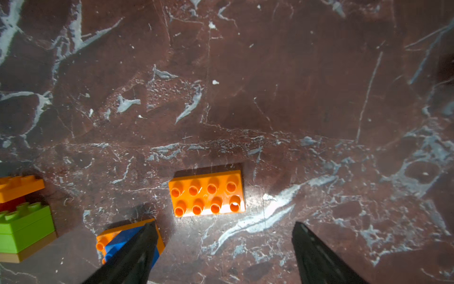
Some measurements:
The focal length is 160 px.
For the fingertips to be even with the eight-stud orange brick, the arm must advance 41 millimeters.
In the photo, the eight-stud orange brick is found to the left of the gripper.
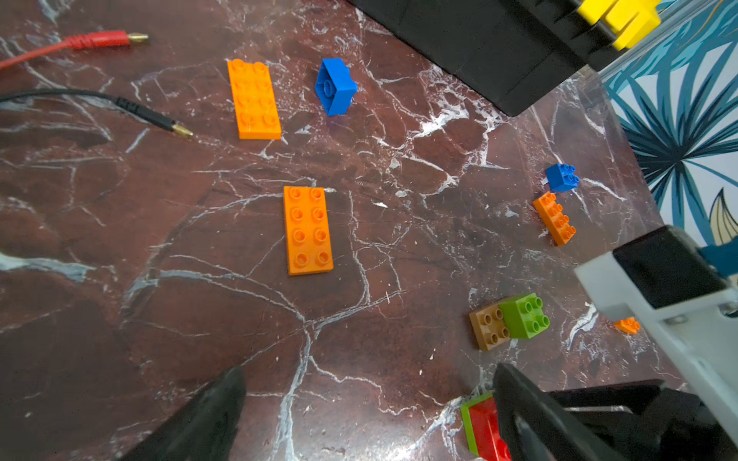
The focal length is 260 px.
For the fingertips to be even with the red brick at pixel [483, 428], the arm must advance 48 millimeters.
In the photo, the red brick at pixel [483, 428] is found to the right of the gripper.
